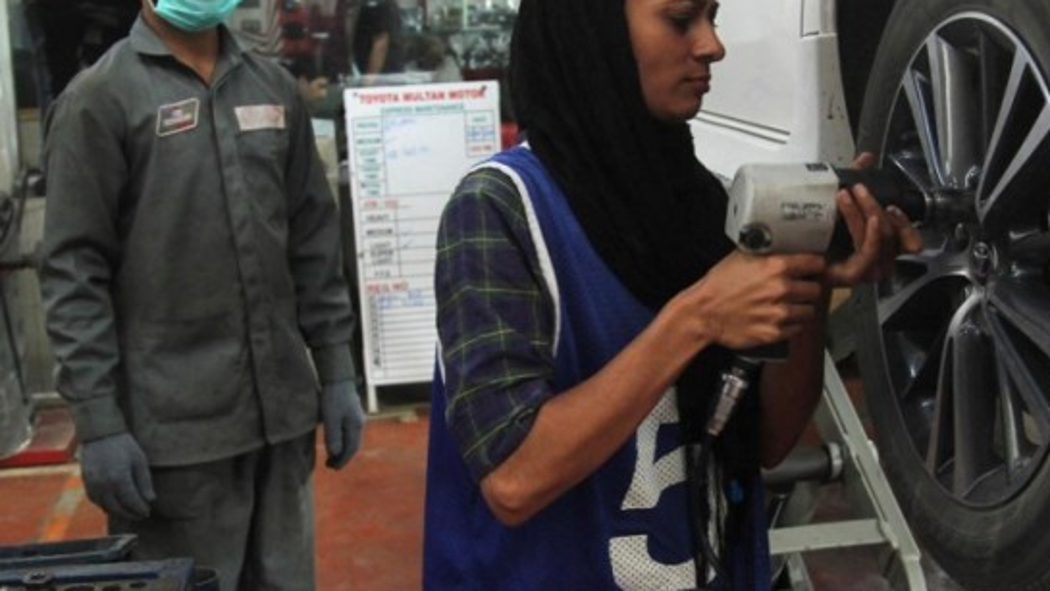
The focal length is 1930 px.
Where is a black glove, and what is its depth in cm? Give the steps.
Position in the image: (341, 422)
Edge pixels: (341, 466), (345, 380)
Apparent span = sqrt((345 - 341)**2 + (466 - 380)**2) = 86 px
Actual span ~ 14.1 cm
Distance = focal length * actual span / apparent span = 1930 * 14.1 / 86 = 316.4 cm
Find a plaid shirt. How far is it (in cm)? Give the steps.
Position in the image: (492, 318)
Edge pixels: (484, 168), (496, 464)
Apparent span = sqrt((496 - 484)**2 + (464 - 168)**2) = 296 px
Actual span ~ 30.2 cm
Distance = focal length * actual span / apparent span = 1930 * 30.2 / 296 = 196.9 cm
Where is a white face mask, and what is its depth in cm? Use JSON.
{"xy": [191, 2], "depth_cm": 289.0}
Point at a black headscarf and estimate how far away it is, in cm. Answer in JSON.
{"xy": [619, 128], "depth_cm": 200.3}
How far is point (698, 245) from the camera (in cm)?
205.1
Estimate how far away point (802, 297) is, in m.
1.924
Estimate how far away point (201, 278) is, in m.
2.882
